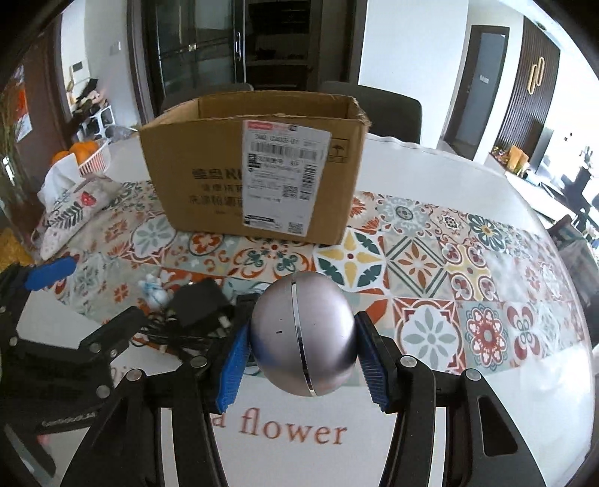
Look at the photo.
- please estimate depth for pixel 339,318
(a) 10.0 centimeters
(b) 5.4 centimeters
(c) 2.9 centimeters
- (a) 10.0 centimeters
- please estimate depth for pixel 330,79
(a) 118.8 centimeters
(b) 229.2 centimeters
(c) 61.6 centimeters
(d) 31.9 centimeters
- (a) 118.8 centimeters
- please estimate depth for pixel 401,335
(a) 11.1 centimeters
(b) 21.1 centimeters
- (b) 21.1 centimeters
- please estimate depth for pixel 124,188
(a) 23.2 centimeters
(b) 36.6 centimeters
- (b) 36.6 centimeters
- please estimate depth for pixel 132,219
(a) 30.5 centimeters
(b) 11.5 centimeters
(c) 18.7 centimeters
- (a) 30.5 centimeters
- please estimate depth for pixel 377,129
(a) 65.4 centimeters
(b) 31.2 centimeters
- (a) 65.4 centimeters
